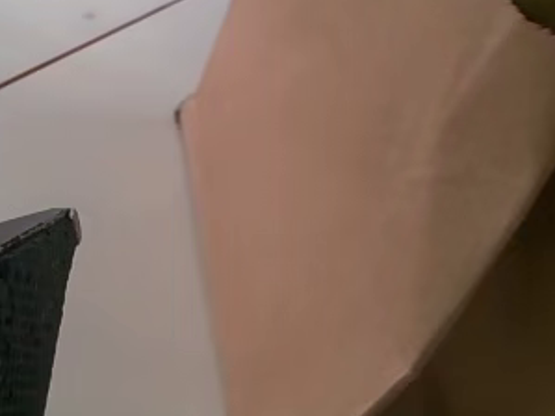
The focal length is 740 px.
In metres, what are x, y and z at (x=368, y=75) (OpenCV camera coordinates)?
(0.023, -0.033, 0.183)

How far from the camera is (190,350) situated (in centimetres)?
24.5

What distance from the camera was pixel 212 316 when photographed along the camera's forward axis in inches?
10.26

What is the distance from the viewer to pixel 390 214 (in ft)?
0.54

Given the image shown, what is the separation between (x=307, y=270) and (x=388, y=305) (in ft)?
0.14

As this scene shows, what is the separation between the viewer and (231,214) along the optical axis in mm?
262

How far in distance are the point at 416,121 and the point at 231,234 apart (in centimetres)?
11.5

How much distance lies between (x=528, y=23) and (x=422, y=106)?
3.2 cm

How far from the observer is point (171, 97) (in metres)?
0.36

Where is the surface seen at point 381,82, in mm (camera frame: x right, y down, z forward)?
(25, -30, 176)

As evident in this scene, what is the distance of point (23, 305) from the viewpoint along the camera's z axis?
3.19 inches

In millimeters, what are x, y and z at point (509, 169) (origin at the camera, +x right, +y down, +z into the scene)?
(43, -7, 135)

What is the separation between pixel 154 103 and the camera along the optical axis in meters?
0.35

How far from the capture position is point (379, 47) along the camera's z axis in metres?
0.18

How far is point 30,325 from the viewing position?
0.08 metres

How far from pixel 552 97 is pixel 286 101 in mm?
117

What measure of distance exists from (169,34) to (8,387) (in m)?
0.36

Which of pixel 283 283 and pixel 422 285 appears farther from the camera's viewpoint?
pixel 283 283

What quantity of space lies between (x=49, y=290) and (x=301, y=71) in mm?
150
